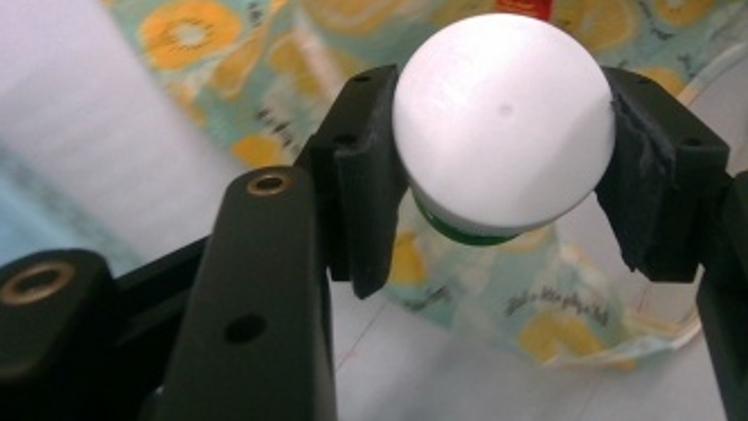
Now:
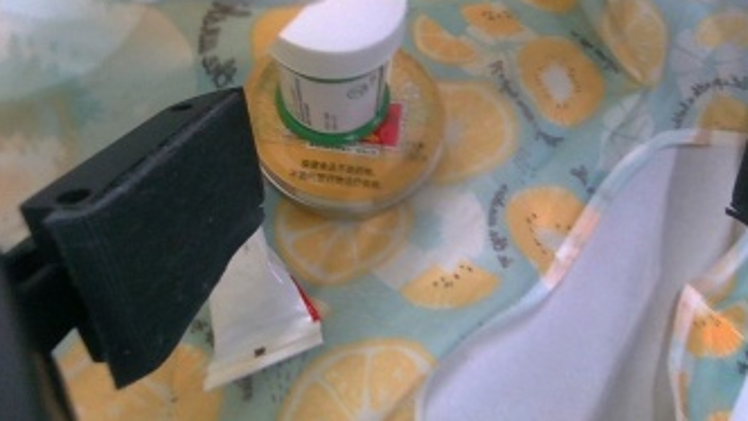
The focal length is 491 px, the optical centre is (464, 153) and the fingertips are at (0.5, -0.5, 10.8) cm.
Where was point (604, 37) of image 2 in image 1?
out of view
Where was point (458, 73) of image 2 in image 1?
out of view
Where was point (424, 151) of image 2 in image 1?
[570, 27]
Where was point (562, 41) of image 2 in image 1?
out of view
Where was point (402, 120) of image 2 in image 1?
[553, 4]
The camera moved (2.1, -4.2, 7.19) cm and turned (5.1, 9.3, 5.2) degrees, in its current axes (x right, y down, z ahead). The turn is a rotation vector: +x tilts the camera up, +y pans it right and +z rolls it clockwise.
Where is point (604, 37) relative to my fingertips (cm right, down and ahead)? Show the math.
In image 1: out of view, so can't triangulate
Depth: about 22.1 cm
Right of the camera = (x - centre x) * depth / focal length = (604 - 464) * 22.1 / 491 = 6.3 cm
Down from the camera = (y - centre y) * depth / focal length = (37 - 153) * 22.1 / 491 = -5.2 cm
Offset = (right, down, depth) - fingertips = (6.3, -5.2, 22.1) - (0.5, -0.5, 10.8) = (5.8, -4.7, 11.3) cm
Between the fingers? no
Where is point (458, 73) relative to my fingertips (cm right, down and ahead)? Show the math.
In image 1: out of view, so can't triangulate
Depth: about 21.9 cm
Right of the camera = (x - centre x) * depth / focal length = (458 - 464) * 21.9 / 491 = -0.3 cm
Down from the camera = (y - centre y) * depth / focal length = (73 - 153) * 21.9 / 491 = -3.6 cm
Offset = (right, down, depth) - fingertips = (-0.3, -3.6, 21.9) - (0.5, -0.5, 10.8) = (-0.8, -3.1, 11.1) cm
Between the fingers? no
